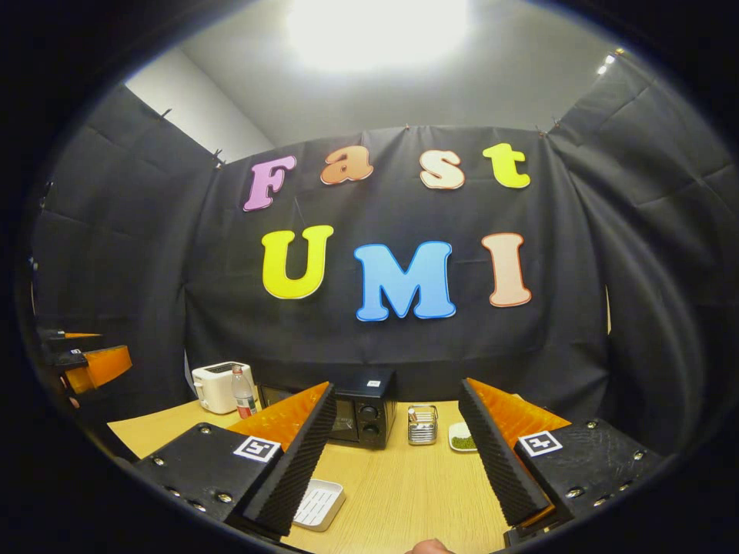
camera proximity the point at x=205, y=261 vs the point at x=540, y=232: The point at x=540, y=232
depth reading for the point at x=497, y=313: 30.6 inches
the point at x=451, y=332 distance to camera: 31.8 inches
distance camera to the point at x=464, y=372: 30.0 inches
